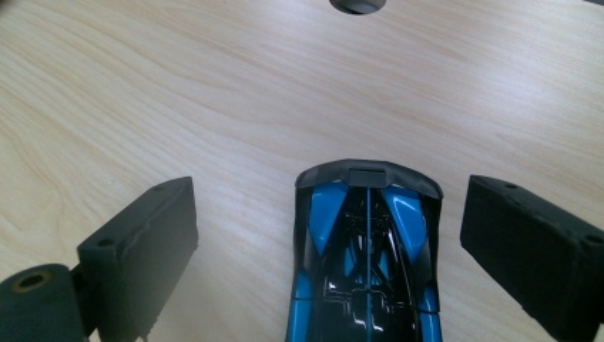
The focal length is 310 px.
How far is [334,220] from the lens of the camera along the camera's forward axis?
138mm

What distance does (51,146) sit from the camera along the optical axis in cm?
20.2

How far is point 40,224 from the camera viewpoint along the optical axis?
176 mm

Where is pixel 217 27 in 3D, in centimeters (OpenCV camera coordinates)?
(-6.9, -11.6, 25.1)

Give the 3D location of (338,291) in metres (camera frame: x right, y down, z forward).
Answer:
(0.015, 0.049, 0.126)

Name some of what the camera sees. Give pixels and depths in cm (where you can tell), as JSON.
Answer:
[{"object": "car", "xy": [366, 250], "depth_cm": 13.1}, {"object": "grommet", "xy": [356, 4]}]

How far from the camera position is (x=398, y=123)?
0.20 m

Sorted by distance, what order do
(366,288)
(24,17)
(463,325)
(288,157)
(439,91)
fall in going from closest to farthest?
1. (366,288)
2. (463,325)
3. (288,157)
4. (439,91)
5. (24,17)

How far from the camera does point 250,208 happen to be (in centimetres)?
17.7

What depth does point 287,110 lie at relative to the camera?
0.684 ft

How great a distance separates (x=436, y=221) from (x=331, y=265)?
0.05 metres

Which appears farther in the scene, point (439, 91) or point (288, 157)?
point (439, 91)

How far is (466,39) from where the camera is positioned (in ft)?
0.77

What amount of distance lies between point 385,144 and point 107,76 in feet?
0.68

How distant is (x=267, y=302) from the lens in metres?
0.15

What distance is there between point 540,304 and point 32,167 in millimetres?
260

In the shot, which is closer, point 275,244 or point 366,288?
point 366,288

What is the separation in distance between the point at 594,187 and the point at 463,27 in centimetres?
14.4
